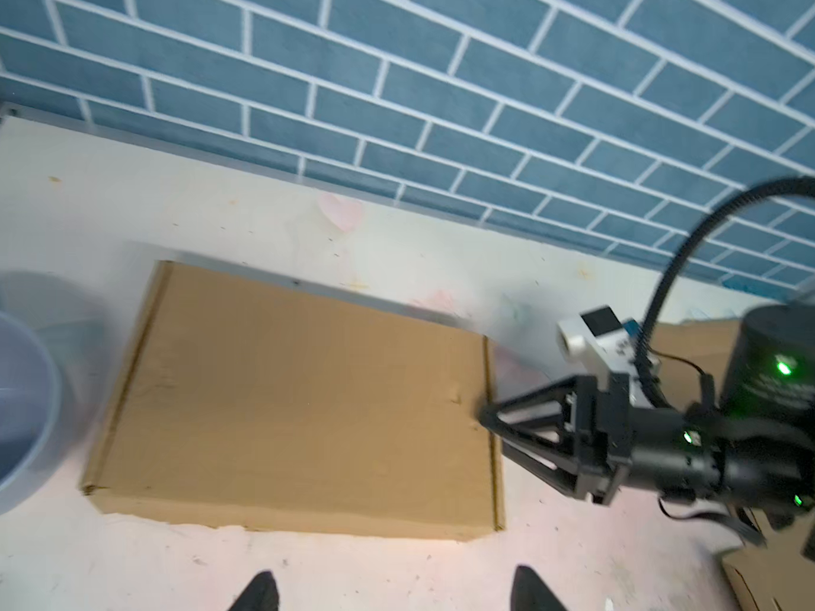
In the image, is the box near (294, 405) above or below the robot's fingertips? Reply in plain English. The box near (294, 405) appears above the robot's fingertips in the image.
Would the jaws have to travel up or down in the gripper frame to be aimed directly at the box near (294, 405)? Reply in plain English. In the end effector's frame, pointing straight at the box near (294, 405) requires the gripper to move down.
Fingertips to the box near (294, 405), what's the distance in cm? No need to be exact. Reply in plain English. Straight-line range from the fingertips to the box near (294, 405): 21 centimetres.
